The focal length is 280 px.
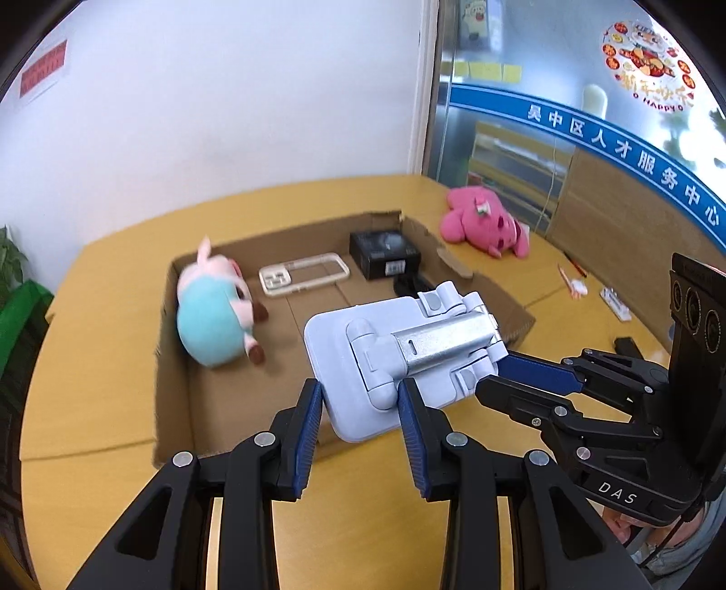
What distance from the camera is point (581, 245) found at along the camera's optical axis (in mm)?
619

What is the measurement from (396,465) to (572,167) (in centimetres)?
87.8

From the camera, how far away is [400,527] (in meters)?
0.210

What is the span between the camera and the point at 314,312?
1.350ft

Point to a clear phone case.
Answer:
(304, 274)

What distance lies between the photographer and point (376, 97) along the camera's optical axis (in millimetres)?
783

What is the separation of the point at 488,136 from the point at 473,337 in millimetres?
1002

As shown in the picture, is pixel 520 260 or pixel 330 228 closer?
pixel 330 228

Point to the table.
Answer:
(91, 476)

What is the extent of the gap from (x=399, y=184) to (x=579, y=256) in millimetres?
658

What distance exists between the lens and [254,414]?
0.286 meters

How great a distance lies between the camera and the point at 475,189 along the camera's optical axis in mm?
670

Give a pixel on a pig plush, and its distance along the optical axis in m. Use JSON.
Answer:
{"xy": [213, 304], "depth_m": 0.279}

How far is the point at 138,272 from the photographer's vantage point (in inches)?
18.82

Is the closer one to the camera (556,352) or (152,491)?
(152,491)

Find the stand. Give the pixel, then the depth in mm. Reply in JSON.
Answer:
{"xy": [399, 358], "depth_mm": 121}

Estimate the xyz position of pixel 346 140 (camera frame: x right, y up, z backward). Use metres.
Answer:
(-0.044, 0.621, -0.860)

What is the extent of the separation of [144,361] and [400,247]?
1.514 feet

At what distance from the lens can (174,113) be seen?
1.734ft

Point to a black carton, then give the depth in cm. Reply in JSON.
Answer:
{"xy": [384, 253], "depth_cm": 45.4}

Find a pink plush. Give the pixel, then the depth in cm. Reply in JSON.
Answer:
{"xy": [485, 224], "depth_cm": 54.4}

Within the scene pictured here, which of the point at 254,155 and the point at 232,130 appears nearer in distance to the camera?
the point at 232,130

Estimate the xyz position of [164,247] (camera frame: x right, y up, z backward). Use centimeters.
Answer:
(-48.5, 16.6, -55.8)
